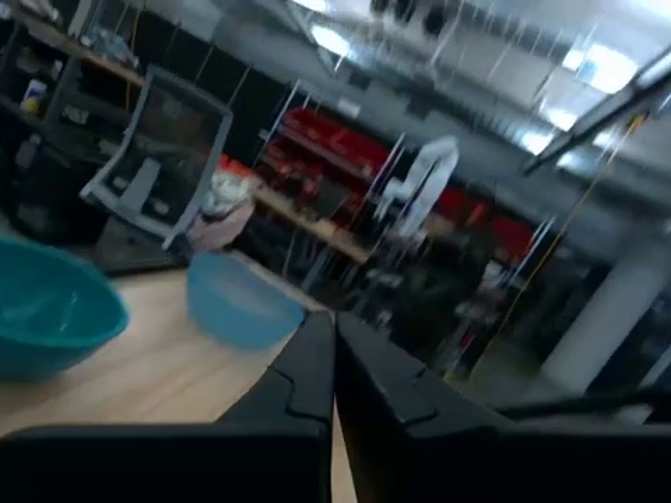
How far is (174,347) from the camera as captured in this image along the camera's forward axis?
19.61 inches

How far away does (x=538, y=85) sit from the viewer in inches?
150.98

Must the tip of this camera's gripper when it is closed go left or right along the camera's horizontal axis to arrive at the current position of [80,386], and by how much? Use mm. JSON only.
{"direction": "left", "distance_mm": 214}

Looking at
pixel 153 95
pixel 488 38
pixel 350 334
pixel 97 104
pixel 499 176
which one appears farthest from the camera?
pixel 499 176

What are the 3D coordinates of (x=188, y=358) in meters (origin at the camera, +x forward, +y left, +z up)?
(0.492, 0.165, -0.120)

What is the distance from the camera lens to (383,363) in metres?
0.077

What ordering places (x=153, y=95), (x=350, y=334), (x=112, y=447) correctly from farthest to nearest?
1. (x=153, y=95)
2. (x=350, y=334)
3. (x=112, y=447)

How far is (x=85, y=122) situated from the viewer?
3442 millimetres

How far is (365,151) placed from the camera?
403.0 cm

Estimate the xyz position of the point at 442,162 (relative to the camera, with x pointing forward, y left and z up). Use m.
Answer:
(2.690, -0.612, 0.514)

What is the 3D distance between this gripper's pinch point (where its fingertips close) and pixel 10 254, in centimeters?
37.9

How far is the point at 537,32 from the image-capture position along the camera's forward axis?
11.529 ft

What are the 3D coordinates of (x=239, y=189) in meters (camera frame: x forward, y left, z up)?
(2.209, 0.476, 0.307)

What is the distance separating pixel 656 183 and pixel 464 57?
194.1 cm

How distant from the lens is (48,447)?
33 mm

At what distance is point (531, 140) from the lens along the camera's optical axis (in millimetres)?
4177

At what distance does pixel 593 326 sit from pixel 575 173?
4.501 feet

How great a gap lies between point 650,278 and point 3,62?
5.474 m

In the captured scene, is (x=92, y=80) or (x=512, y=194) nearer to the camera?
(x=92, y=80)

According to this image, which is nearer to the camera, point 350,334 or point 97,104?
point 350,334

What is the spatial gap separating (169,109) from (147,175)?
0.341 metres

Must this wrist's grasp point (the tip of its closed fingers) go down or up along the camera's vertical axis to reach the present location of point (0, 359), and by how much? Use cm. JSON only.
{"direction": "down", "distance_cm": 5.3}

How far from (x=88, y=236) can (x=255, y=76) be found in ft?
8.848

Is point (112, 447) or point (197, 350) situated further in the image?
point (197, 350)

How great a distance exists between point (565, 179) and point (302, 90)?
8.425 feet

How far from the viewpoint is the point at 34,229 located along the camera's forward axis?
2266mm

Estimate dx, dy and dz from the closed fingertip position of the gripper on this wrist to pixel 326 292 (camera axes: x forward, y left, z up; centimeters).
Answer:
(353.9, 8.2, -31.2)
